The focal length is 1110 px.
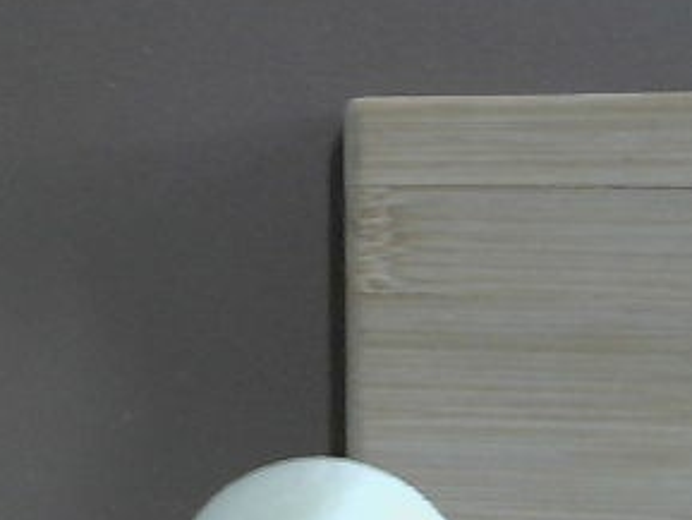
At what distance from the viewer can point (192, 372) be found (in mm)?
259

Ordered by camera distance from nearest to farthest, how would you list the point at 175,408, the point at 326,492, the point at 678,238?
the point at 326,492 < the point at 678,238 < the point at 175,408

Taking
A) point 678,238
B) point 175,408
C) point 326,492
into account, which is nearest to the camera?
point 326,492

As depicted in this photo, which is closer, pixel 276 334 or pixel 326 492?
pixel 326 492

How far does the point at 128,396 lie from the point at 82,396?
0.43 inches

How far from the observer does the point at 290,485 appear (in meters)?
0.172

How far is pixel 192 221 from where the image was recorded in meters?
0.258

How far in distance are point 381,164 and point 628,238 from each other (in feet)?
0.175

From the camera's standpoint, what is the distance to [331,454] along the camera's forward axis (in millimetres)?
259

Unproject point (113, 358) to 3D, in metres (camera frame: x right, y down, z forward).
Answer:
(-0.054, 0.023, 0.260)

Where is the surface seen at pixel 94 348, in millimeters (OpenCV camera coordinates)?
(-59, 21, 260)

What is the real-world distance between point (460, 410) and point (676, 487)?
45 mm

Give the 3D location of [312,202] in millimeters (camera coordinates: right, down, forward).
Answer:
(-8, -13, 257)

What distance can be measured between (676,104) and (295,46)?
8.4cm

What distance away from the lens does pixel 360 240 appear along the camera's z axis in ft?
0.788

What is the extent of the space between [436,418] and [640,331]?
4.6 cm

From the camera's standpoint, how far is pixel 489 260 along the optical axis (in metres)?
0.239

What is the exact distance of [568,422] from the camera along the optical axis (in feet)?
0.788

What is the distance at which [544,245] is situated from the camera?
0.239 metres

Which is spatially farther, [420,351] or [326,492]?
[420,351]

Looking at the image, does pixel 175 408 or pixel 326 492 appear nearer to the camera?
pixel 326 492

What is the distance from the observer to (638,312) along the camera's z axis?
239 mm

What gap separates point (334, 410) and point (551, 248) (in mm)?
62
